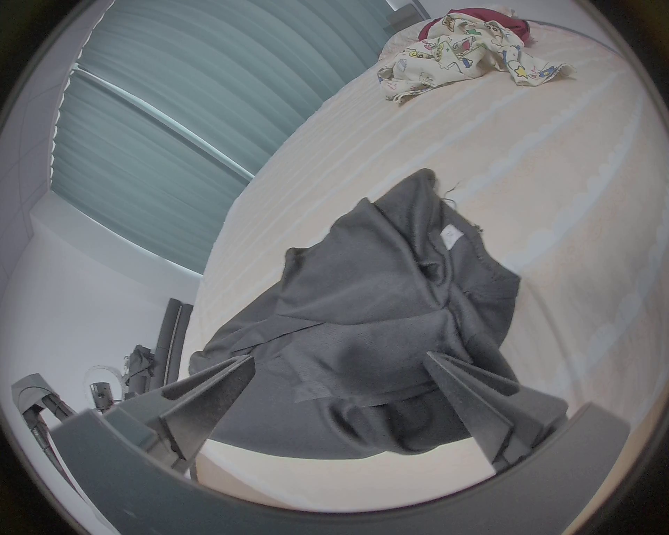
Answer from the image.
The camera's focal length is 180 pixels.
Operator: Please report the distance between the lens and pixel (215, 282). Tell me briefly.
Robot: By my estimate, pixel (215, 282) is 0.591 metres from the camera.
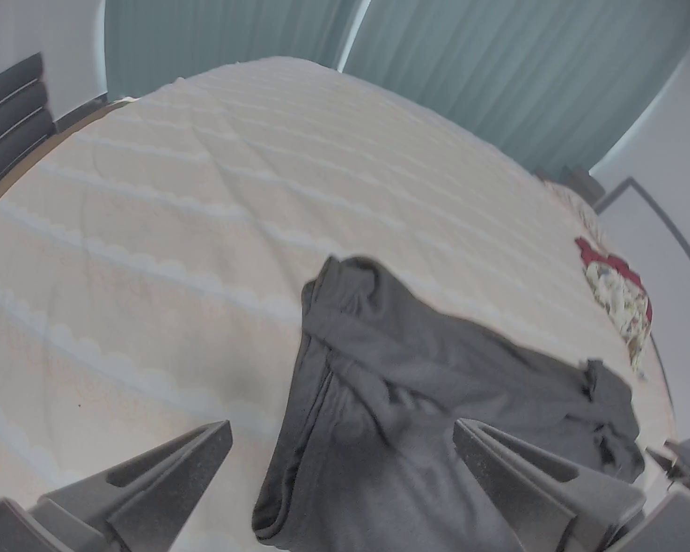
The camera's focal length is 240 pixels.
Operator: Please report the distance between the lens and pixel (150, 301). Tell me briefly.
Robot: By my estimate, pixel (150, 301) is 0.139 metres from the camera.
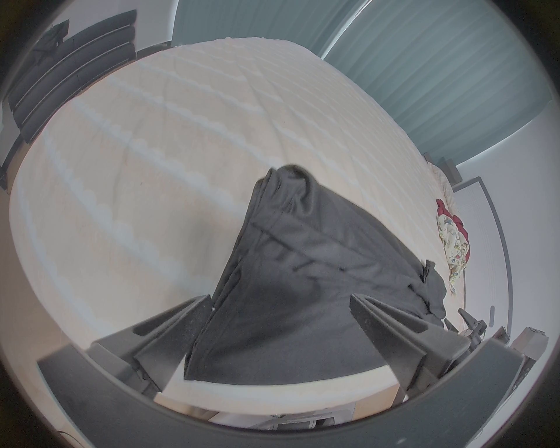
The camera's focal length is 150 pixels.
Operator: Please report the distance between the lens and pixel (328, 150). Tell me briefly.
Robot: By my estimate, pixel (328, 150) is 0.242 metres from the camera.
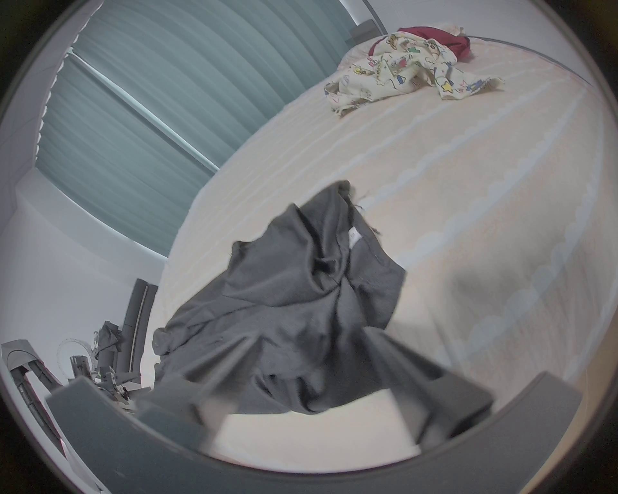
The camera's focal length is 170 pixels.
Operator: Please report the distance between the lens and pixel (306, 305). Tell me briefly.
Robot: By my estimate, pixel (306, 305) is 0.142 metres from the camera.
